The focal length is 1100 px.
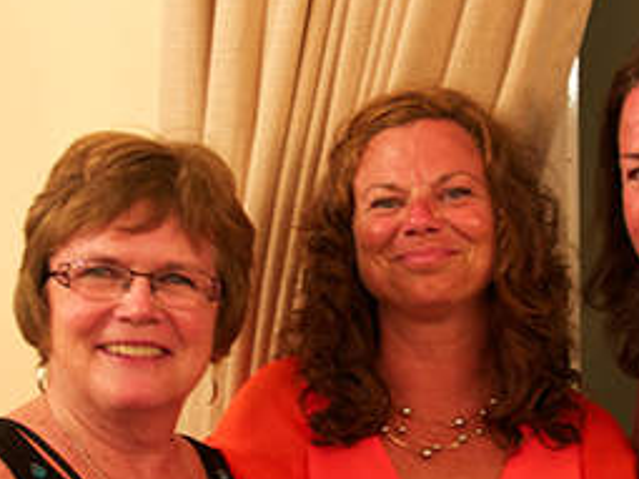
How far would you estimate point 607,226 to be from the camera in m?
1.73

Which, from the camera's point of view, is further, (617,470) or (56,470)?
(617,470)

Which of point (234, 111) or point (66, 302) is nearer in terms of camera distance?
point (66, 302)

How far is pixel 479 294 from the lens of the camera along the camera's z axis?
5.76 feet

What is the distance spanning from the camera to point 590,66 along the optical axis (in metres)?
3.25

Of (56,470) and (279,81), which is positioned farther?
(279,81)

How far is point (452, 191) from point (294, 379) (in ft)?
1.27

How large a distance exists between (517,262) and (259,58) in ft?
2.13

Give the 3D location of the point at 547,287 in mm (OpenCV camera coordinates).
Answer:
(359, 75, 1722)

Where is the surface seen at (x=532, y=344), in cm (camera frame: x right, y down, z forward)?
(33, 16, 169)

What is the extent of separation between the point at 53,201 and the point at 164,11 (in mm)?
803

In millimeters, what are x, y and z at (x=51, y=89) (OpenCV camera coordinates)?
(-563, -314, 2381)

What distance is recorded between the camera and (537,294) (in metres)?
1.71

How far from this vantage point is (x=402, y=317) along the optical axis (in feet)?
5.72

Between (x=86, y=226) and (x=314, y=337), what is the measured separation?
49cm

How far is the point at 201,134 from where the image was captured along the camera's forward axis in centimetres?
207

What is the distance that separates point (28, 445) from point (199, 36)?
996mm

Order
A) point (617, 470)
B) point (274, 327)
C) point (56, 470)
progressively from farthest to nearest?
1. point (274, 327)
2. point (617, 470)
3. point (56, 470)

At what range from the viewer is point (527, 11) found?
1.80 meters

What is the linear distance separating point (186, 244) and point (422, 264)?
0.38m

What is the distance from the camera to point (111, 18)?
2324 mm

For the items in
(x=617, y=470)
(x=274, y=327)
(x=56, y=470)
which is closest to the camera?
(x=56, y=470)

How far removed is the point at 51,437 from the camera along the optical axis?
4.47 ft
